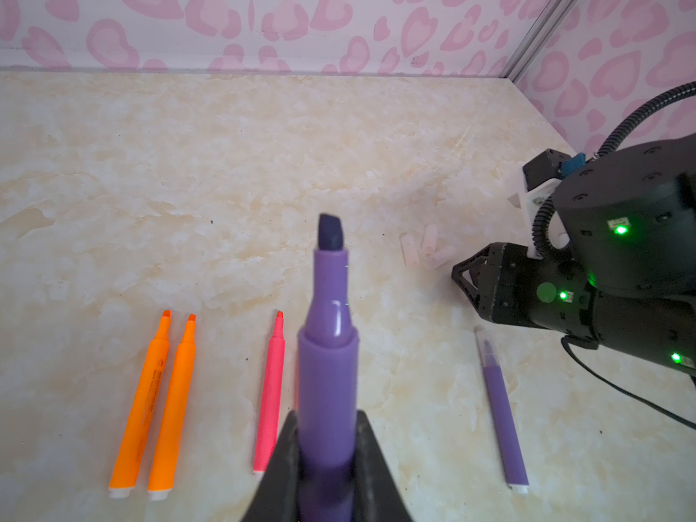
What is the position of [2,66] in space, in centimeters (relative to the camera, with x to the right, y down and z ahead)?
(-43.5, -23.0, 33.2)

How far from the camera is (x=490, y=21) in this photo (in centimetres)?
59.9

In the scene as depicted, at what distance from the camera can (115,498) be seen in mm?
187

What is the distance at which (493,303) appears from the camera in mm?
258

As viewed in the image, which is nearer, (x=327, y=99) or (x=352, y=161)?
(x=352, y=161)

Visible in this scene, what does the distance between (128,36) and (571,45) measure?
801 mm

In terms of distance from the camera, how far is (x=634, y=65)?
562mm

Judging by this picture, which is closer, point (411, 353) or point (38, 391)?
point (38, 391)

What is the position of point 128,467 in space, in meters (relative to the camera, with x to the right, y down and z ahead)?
(-0.149, 0.131, 0.187)

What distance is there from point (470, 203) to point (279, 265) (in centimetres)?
29.7

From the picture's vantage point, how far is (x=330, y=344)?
64 mm

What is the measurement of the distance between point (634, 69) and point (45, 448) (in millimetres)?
920

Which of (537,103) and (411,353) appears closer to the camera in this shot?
(411,353)

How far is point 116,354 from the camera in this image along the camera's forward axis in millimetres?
224

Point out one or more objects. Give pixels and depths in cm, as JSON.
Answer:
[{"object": "table", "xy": [234, 158], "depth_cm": 35.7}, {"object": "pink-red pen", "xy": [271, 393], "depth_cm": 23.7}, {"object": "purple pen", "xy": [327, 361], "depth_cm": 6.4}]

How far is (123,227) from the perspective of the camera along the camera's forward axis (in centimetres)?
27.4

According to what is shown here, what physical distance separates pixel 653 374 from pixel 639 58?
507 millimetres

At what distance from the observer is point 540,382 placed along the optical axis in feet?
1.092
